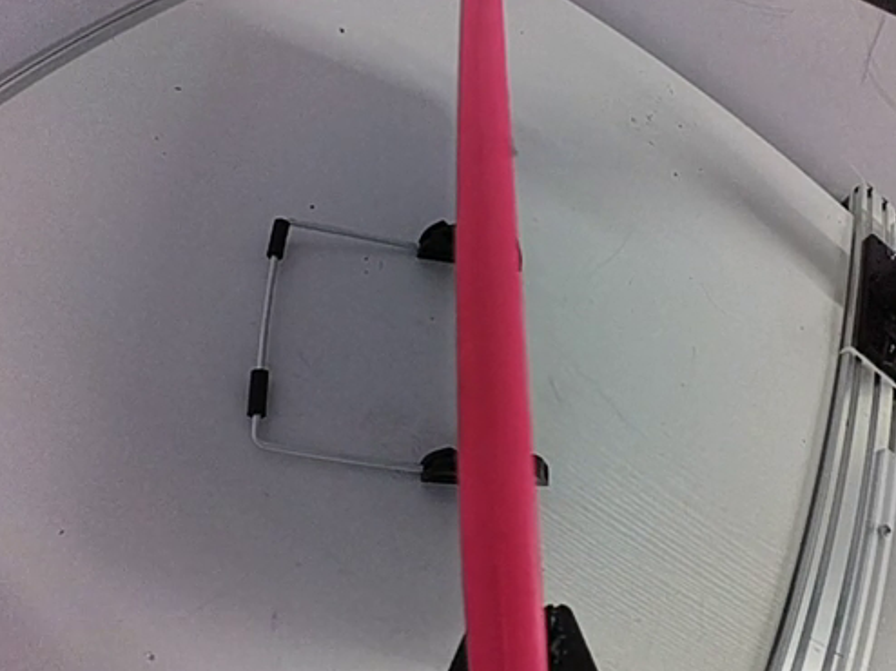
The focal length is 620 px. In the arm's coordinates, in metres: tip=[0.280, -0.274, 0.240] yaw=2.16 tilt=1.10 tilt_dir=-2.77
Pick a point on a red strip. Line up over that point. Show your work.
Red strip: at (497, 483)
Going straight down, the gripper lands at: (355, 660)
Error right in the image ≈ -0.022 m (as if seen from straight overhead; perspective puts the point's pixel right of the landing spot)
Error up in the image ≈ 0.008 m
Image right, in the arm's axes = (cos(yaw), sin(yaw)) = (cos(2.16), sin(2.16)) = (-0.556, 0.831)
Image up, in the arm's axes = (-sin(yaw), cos(yaw)) = (-0.831, -0.556)
Move = error right × image right + error up × image up = -0.022 × (-0.556, 0.831) + 0.008 × (-0.831, -0.556) = (0.006, -0.023) m
Target = tip + move = (0.280, -0.274) + (0.006, -0.023) = (0.286, -0.297) m
Distance to move = √(0.006² + (-0.023)²) = 0.024 m
Lined up before moving (within 0.02 m)? 0.024 ≥ 0.02, so no
